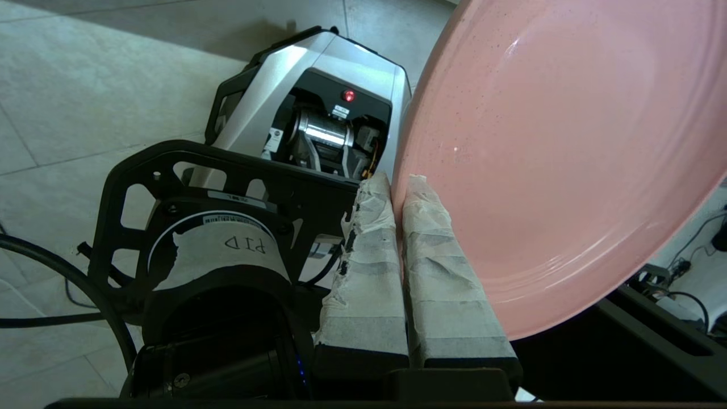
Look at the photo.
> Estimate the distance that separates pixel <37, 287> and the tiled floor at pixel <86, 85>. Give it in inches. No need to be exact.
26 inches
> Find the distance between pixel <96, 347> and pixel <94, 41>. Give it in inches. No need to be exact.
39 inches
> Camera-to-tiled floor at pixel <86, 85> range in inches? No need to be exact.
35 inches
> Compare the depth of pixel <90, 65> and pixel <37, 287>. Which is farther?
pixel <37, 287>
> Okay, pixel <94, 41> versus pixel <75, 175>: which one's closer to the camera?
pixel <94, 41>
